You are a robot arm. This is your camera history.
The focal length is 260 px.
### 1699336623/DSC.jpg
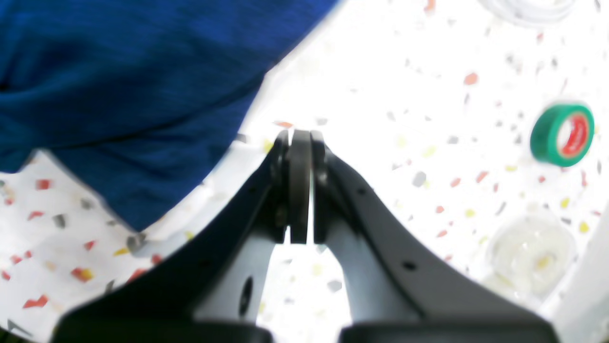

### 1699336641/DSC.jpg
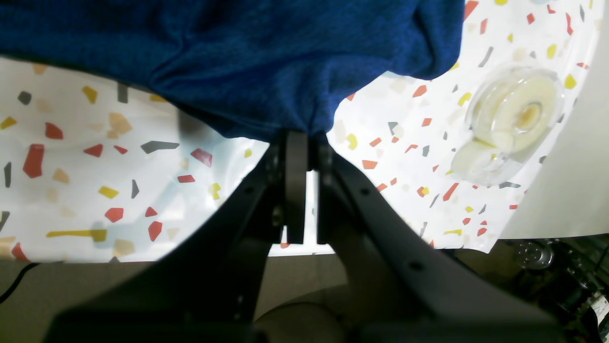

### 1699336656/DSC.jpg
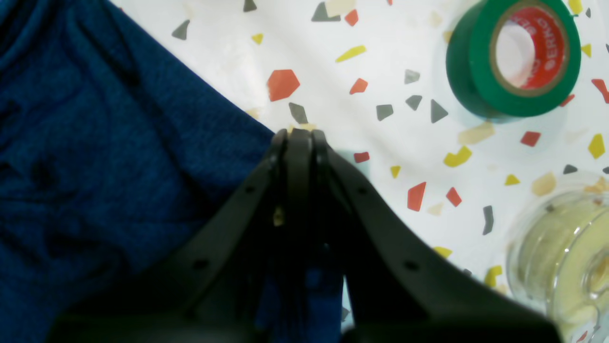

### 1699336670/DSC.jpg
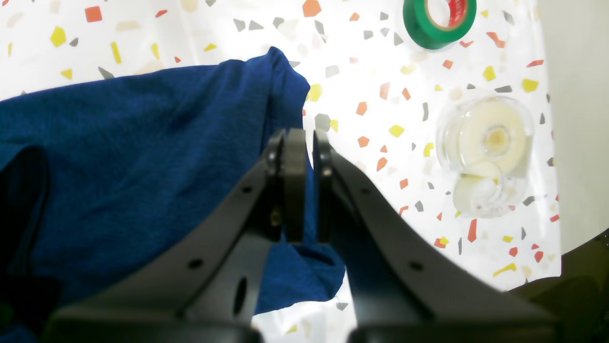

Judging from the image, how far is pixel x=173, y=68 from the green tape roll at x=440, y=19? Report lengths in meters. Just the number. 0.205
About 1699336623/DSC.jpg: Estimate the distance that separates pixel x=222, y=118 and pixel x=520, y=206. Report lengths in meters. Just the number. 0.261
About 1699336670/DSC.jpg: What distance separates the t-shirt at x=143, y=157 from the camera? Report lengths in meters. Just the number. 0.166
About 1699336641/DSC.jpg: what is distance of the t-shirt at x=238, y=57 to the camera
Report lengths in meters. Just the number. 0.124
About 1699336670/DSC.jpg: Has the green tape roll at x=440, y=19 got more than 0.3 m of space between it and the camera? no
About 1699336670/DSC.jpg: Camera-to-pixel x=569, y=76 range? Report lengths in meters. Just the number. 0.244
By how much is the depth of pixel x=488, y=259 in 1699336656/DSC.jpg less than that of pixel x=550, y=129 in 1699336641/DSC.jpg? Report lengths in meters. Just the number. 0.083
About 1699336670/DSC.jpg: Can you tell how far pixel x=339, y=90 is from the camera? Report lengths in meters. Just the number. 0.198
